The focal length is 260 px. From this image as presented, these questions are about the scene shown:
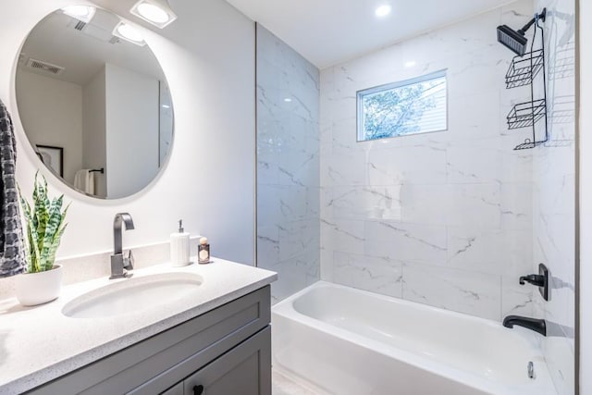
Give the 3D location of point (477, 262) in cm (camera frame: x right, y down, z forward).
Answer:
(137, 49, 194)

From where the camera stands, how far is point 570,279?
1027mm

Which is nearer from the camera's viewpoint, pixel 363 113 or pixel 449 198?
pixel 449 198

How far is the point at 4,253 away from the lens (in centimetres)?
77

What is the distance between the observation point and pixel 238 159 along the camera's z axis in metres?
1.83

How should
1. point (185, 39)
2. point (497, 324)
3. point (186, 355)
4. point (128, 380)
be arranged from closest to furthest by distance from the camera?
point (128, 380) < point (186, 355) < point (185, 39) < point (497, 324)

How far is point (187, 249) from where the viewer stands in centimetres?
132

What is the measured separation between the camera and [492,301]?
1.89 m

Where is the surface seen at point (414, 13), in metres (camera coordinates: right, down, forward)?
(0.87, -1.35, 1.89)

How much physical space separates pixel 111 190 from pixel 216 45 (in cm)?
112

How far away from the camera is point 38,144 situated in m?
1.01

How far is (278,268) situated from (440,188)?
4.87 feet

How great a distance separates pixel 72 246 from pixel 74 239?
0.03 meters

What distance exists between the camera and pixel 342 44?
228cm

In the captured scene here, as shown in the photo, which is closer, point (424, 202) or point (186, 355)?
point (186, 355)

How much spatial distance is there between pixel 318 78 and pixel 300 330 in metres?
2.39

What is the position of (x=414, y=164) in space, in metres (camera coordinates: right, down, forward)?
(1.01, -0.28, 2.20)

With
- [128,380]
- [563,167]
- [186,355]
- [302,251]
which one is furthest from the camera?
[302,251]

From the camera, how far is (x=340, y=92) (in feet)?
8.54

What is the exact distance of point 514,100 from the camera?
5.89ft

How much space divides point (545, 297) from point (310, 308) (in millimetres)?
1660

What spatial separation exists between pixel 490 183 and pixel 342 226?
1.26 m

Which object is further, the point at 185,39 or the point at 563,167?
the point at 185,39
